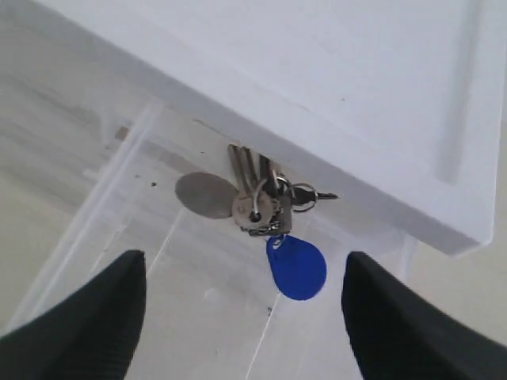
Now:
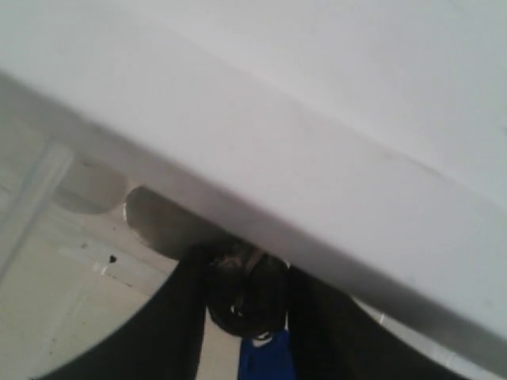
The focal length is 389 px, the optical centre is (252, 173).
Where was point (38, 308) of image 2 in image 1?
[80, 265]
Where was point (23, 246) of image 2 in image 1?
[68, 222]
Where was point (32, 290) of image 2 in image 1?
[76, 252]
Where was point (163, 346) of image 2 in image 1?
on the gripper
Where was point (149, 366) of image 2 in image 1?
on the gripper
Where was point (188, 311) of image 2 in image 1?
on the gripper
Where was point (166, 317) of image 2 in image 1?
on the gripper
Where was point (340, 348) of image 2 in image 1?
on the gripper
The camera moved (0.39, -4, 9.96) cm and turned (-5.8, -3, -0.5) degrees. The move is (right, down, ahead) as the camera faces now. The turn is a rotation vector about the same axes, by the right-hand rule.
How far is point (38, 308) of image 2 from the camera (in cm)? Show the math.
Same point in image 1: (80, 265)
Lens distortion: small
Corrected for the turn = (80, 265) rotated by (5.8, 3, 0.5) degrees = (106, 221)
Parallax in y = 221 - 308 = -87 px
Pixels from centre = 221 - 173 = 48 px
Depth = (focal length * move down - pixels from centre * move ahead) / parallax = (389 * (-4) - 48 * 9.96) / (-87) = (-1556 - 478.08) / (-87) = -2034.08 / (-87) = 23.4 cm
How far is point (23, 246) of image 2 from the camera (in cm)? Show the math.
Same point in image 1: (68, 222)
Lens distortion: small
Corrected for the turn = (68, 222) rotated by (5.8, 3, 0.5) degrees = (93, 180)
Parallax in x = 93 - 23 = 70 px
Pixels from centre = 93 - 252 = -159 px
Depth = (focal length * move right - pixels from centre * move ahead) / parallax = (389 * 0.39 - (-159) * 9.96) / 70 = (151.71 - (-1583.64)) / 70 = 1735.35 / 70 = 24.8 cm
